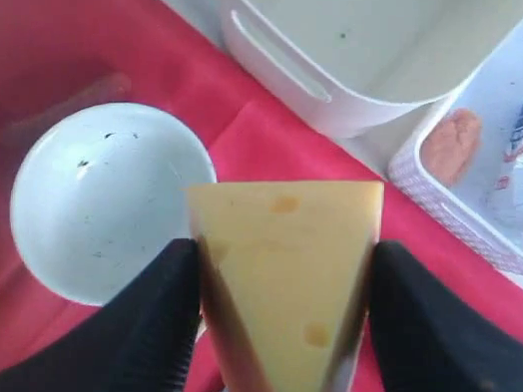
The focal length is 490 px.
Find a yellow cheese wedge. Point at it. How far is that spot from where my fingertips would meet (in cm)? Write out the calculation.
Where the fingertips would meet: at (288, 276), depth ≈ 12.0 cm
Yellow cheese wedge: at (287, 245), depth ≈ 10.0 cm
Ahead = object depth − fingertip depth = 10.0 − 12.0 = -2.0 cm
Right of the fingertips ≈ 0.0 cm
Down from the fingertips ≈ -1.2 cm
Straight-line distance = √(ahead² + right² + down²) = √((-2.0)² + 0.0² + (-1.2)²) = 2.3 cm
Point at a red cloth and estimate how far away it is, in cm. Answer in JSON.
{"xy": [63, 18], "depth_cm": 38.4}
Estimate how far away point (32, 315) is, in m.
0.35
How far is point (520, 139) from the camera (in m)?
0.38
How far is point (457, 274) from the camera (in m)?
0.38
